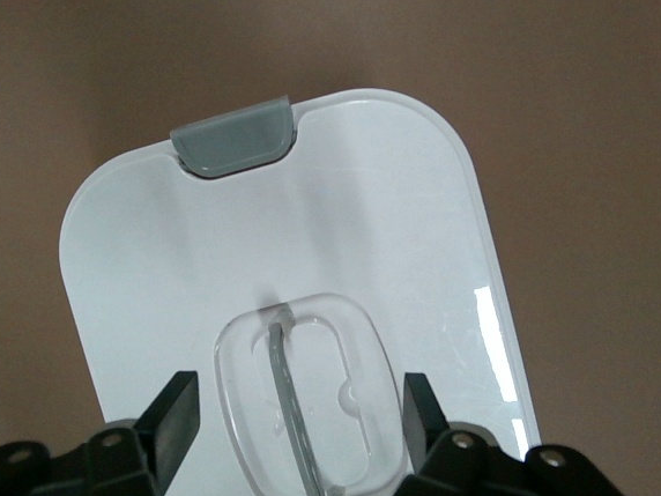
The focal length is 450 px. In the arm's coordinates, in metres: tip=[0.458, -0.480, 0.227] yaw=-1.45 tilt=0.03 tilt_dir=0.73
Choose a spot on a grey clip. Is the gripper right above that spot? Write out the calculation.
Grey clip: at (236, 134)
Spot straight below the gripper: (311, 341)
Gap right in the picture ≈ -0.036 m
Gap up in the picture ≈ 0.110 m
Picture right, in the arm's axes = (cos(yaw), sin(yaw)) = (cos(-1.45), sin(-1.45)) = (0.121, -0.993)
Picture up, in the arm's axes = (-sin(yaw), cos(yaw)) = (0.993, 0.121)
Move = gap right × picture right + gap up × picture up = -0.036 × (0.121, -0.993) + 0.110 × (0.993, 0.121) = (0.105, 0.049) m
Goal = tip + move = (0.458, -0.480) + (0.105, 0.049) = (0.563, -0.431) m
Distance to move = √(0.105² + 0.049²) = 0.116 m
Lined up (within 0.02 m)? 0.116 ≥ 0.02, so no
